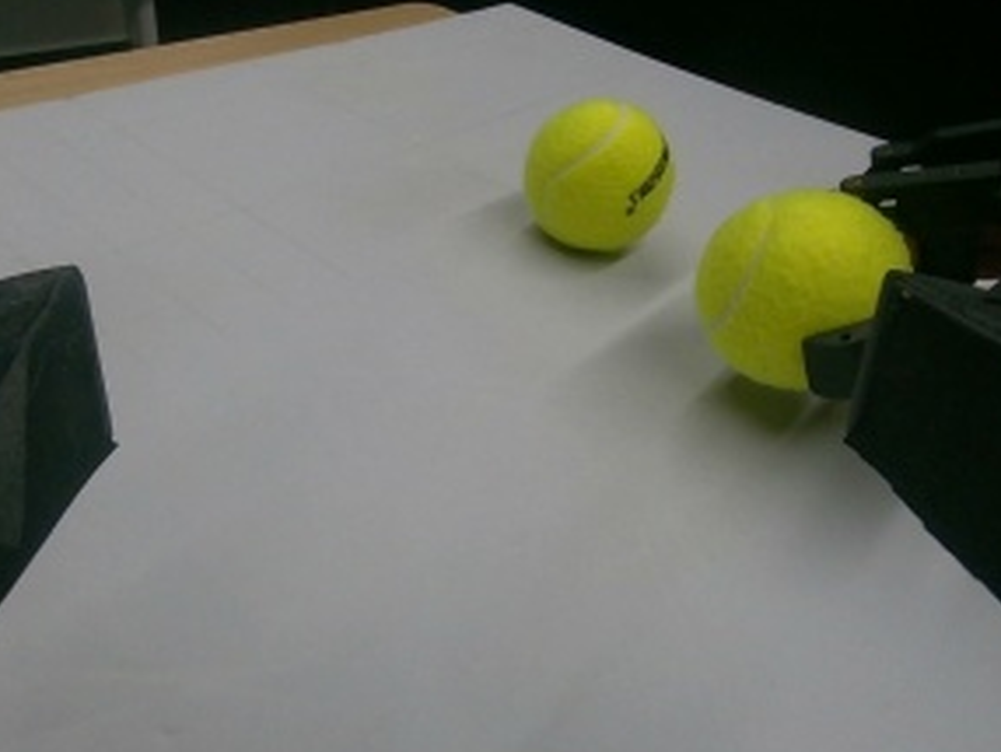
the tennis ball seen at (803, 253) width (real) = 6.1 cm
